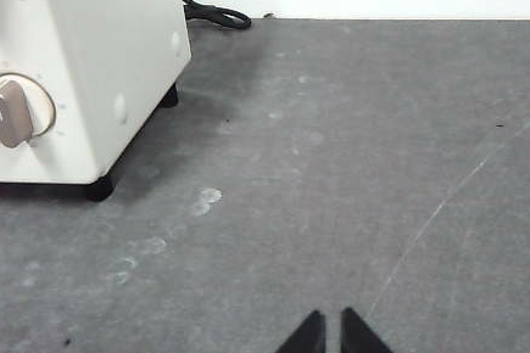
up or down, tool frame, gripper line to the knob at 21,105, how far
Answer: The knob at 21,105 is 1.1 cm up.
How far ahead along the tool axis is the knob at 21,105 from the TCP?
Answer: Approximately 18.5 cm.
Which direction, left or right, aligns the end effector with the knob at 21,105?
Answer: I'm going with left.
